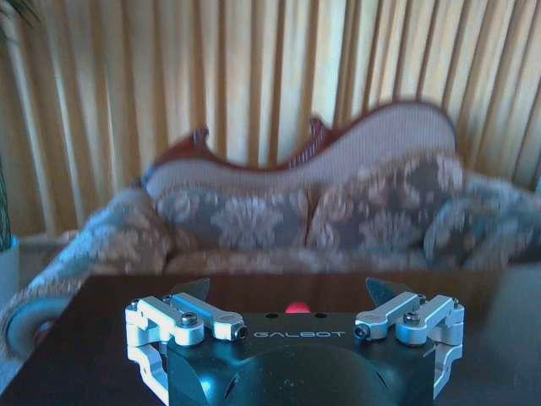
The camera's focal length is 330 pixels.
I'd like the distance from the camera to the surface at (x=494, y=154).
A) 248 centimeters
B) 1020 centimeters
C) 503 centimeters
A
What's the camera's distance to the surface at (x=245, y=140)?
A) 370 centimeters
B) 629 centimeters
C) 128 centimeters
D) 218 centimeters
D
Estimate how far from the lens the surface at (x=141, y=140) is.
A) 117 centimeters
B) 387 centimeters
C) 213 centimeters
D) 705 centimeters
C
